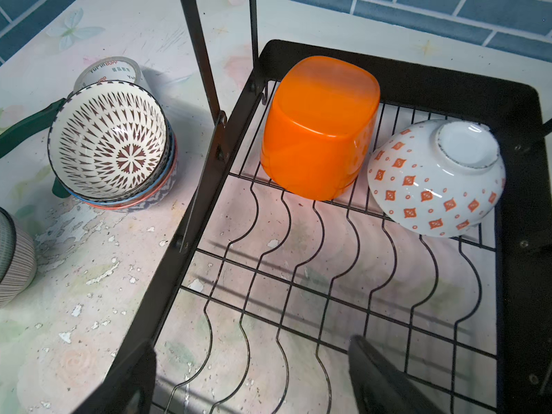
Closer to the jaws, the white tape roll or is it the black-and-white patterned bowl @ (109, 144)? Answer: The black-and-white patterned bowl
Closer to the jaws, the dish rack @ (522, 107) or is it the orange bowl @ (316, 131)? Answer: The orange bowl
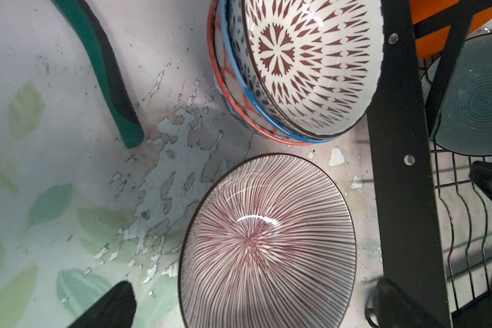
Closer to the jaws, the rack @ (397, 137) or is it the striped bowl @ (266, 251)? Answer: The striped bowl
